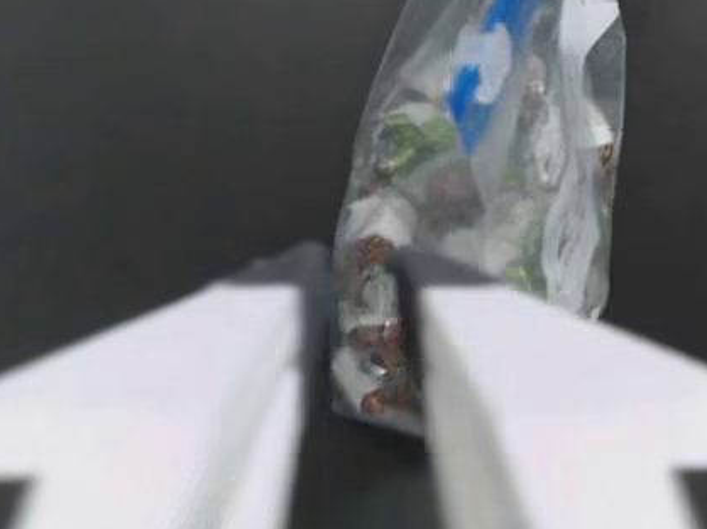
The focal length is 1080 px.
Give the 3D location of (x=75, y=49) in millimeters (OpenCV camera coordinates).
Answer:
(-100, -77, 386)

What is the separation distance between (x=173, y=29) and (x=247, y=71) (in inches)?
1.39

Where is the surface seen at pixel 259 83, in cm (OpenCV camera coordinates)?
(-3.3, -6.4, 37.7)

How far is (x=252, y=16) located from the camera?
1.302ft

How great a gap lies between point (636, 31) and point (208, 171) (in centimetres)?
17.0

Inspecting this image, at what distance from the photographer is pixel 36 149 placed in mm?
359

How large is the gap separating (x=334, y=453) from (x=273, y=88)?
0.132m

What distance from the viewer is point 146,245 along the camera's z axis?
1.105 feet

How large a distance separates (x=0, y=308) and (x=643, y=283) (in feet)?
0.638

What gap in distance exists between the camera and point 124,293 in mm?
327

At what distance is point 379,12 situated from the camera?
0.399m

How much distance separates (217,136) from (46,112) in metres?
0.060

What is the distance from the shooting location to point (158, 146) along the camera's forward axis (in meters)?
0.360

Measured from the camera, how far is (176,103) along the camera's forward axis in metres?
0.371

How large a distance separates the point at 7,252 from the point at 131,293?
0.139ft

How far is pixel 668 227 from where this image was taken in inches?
13.61

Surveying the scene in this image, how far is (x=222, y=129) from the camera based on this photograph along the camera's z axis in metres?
0.365

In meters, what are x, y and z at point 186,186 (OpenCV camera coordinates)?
(-0.054, -0.025, 0.351)
